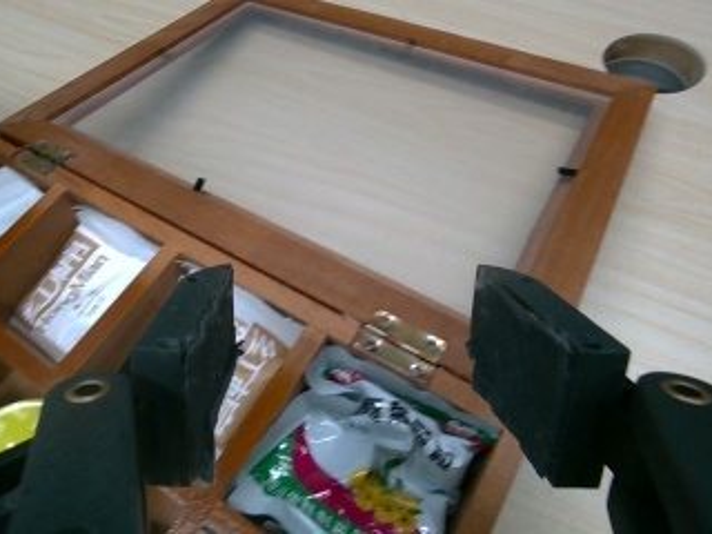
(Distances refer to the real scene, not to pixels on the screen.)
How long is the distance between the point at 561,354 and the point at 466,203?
175 mm

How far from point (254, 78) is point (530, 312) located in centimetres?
26.1

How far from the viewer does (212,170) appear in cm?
25.5

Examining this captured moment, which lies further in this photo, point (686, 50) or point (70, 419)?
point (686, 50)

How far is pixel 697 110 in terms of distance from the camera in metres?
0.26

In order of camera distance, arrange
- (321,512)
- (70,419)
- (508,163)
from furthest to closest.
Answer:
(508,163) > (321,512) > (70,419)

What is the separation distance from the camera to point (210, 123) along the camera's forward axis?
27.3cm

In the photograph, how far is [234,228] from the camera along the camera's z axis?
17.7 cm

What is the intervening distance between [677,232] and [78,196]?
0.26 meters

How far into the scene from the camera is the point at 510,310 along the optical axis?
81mm

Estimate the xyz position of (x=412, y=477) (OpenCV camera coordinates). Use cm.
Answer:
(1.6, 5.9, 13.8)

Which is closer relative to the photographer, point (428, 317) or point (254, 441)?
point (254, 441)

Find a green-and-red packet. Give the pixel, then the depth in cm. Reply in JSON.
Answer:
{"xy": [374, 457], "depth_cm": 13.7}

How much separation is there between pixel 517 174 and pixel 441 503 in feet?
0.54

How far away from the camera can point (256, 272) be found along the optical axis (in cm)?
16.3

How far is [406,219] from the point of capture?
0.23 metres

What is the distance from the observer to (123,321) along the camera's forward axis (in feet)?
0.52

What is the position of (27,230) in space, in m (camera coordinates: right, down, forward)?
(-0.129, -0.014, 0.178)
